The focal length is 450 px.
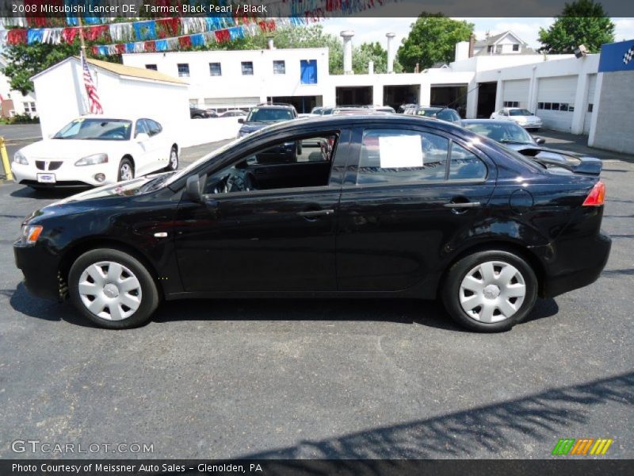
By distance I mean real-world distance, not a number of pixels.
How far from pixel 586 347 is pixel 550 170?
55.5 inches

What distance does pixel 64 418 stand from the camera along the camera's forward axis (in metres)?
2.70

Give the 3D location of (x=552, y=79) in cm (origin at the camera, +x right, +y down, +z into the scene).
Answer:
(1341, -899, 2577)

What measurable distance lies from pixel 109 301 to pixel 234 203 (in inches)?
51.6

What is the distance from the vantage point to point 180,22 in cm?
1619

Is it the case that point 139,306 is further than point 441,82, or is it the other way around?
point 441,82

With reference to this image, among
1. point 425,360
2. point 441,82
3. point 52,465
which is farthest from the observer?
point 441,82

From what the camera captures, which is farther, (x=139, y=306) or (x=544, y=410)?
(x=139, y=306)

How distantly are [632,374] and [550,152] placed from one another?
255 centimetres

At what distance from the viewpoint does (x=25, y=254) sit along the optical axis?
3641mm

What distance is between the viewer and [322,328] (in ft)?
12.2

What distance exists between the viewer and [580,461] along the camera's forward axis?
233cm

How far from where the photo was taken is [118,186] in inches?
169

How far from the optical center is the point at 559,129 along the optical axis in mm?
24938

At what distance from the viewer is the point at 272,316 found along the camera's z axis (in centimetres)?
391

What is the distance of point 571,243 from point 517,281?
0.50m

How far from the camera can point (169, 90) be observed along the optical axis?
20906mm

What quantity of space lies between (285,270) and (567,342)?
222cm

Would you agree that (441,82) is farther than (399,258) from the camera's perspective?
Yes

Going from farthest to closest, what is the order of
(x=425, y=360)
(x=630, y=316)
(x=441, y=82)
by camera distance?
1. (x=441, y=82)
2. (x=630, y=316)
3. (x=425, y=360)

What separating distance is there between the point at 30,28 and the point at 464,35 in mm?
66793

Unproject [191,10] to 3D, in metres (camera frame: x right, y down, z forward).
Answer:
(-4.36, -7.88, 15.72)

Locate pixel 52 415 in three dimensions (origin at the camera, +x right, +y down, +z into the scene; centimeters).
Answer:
(-159, 107, 273)
